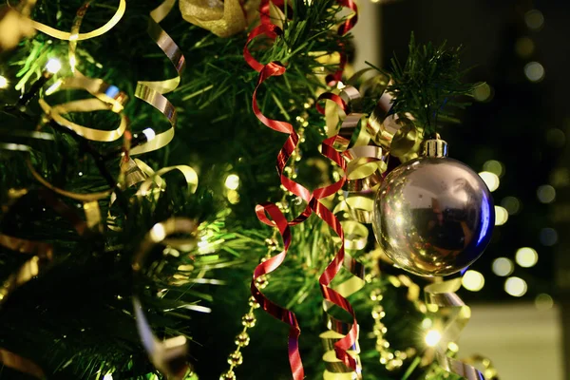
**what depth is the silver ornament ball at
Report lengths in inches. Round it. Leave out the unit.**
16

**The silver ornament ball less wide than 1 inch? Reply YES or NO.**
NO

